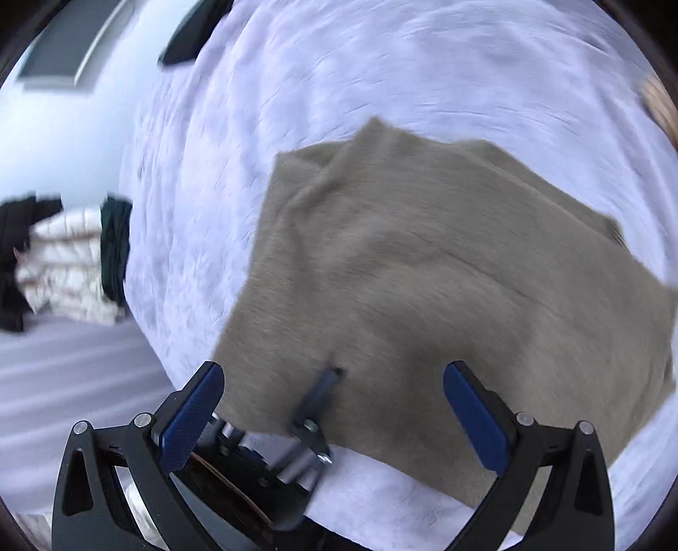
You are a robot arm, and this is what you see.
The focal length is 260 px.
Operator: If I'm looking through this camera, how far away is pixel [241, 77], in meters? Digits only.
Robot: 0.261
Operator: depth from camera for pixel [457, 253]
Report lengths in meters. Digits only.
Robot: 0.171
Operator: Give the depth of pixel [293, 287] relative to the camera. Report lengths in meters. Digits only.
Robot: 0.213
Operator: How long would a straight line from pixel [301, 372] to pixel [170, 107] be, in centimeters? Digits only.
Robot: 54.8
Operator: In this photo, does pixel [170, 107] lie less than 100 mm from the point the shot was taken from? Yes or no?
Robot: No
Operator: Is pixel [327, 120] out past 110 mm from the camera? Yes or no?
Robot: Yes
